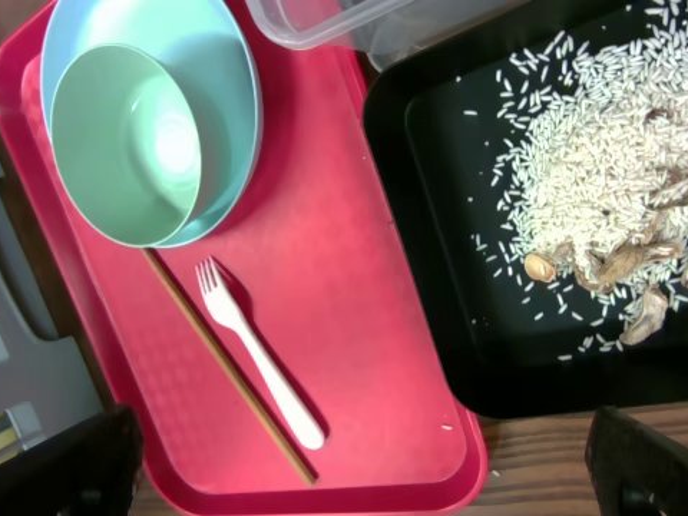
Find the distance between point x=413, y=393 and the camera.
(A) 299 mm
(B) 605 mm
A
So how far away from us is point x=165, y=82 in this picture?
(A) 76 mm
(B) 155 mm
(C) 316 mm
C
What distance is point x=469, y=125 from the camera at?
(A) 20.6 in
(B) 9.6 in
B
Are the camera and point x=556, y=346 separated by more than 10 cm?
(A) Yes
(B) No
A
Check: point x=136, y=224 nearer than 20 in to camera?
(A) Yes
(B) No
A
